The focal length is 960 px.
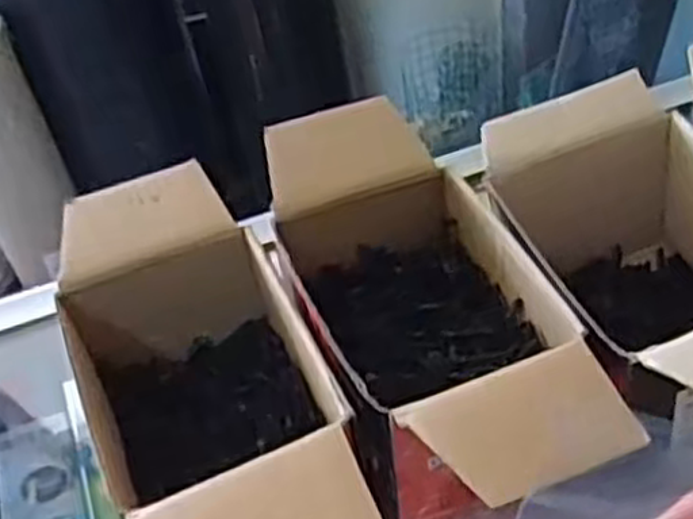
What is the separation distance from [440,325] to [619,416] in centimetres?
11.0

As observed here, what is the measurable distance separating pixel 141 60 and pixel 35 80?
132 millimetres

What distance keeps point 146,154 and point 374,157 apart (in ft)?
3.109

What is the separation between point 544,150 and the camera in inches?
16.45

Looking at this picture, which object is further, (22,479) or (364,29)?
(364,29)

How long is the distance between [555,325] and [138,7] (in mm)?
1015

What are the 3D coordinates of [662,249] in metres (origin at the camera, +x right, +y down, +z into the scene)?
(0.155, -0.005, 0.458)

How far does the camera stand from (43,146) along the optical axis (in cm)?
125.4

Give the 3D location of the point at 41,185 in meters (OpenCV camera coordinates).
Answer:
(-0.371, -0.089, 1.244)

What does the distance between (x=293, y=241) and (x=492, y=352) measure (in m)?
0.109

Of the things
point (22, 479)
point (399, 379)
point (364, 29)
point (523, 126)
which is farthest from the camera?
point (364, 29)

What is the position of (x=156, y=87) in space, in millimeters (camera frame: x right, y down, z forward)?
(-243, -223, 1304)

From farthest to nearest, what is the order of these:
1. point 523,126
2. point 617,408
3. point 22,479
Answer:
point 22,479, point 523,126, point 617,408

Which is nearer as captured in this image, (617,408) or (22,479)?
(617,408)

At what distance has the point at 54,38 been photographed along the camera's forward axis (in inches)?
49.67

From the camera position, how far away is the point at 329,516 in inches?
11.69

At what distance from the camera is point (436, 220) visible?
0.439 metres

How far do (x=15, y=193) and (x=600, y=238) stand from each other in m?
0.919

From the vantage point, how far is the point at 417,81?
1037 millimetres

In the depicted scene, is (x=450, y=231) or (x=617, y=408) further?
(x=450, y=231)

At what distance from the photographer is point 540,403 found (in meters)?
0.315

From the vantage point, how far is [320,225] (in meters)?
0.440

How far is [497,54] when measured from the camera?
101.4 centimetres
